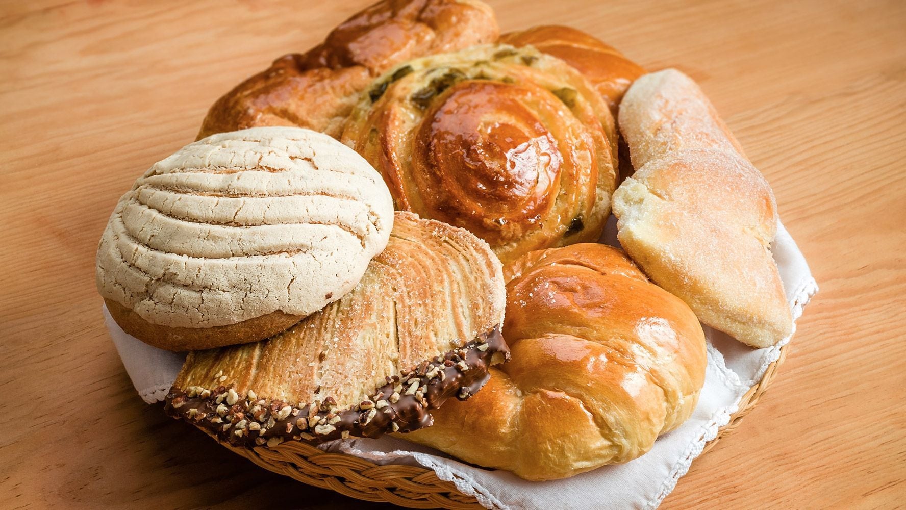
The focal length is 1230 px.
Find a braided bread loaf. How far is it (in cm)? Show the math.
Position in the image: (578, 368)
Opposite edges: (461, 458), (671, 295)
Span in pixels = √((671 - 461)² + (458 - 295)²) = 266 px
True span ≈ 10.0 cm
Depth = focal length · true span / span in pixels = 1230 · 10.0 / 266 = 46.2 cm
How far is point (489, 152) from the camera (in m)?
0.534
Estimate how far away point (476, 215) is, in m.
0.533
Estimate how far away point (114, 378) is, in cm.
55.1
